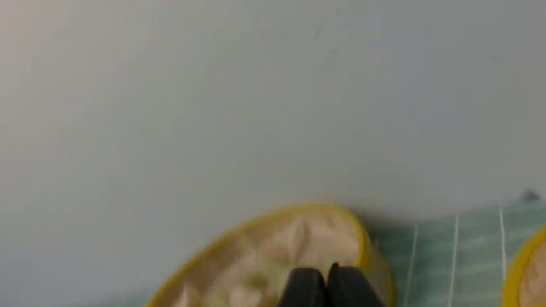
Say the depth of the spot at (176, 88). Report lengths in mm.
The depth is 660 mm.
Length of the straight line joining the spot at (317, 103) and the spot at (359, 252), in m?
The distance is about 0.157 m.
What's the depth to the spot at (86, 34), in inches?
That's 25.6 in.
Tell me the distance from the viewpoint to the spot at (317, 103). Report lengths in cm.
Around 62.5 cm.
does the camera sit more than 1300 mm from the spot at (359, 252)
Nope.
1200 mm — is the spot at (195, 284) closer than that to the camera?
Yep.
